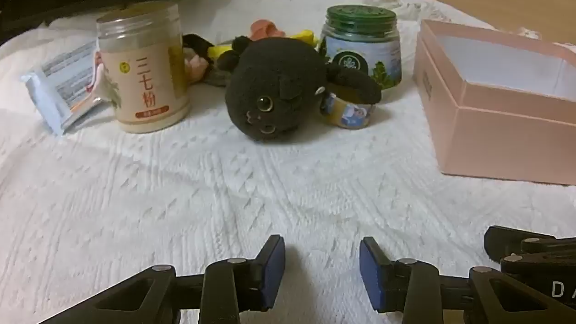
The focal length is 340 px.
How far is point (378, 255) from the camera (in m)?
0.12
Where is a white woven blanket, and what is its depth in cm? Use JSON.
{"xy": [56, 218], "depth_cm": 17.6}
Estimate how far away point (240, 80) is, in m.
0.23
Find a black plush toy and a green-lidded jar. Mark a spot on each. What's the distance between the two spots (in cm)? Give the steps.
Black plush toy: at (279, 80), depth ≈ 22.5 cm
Green-lidded jar: at (361, 37), depth ≈ 27.8 cm
Gap in the image plane ≈ 8.2 cm
Depth gap = 27.8 − 22.5 = 5.3 cm
Total distance = √(gap in the image plane² + depth gap²) = √(8.2² + 5.3²) = 9.8 cm
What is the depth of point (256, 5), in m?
0.42
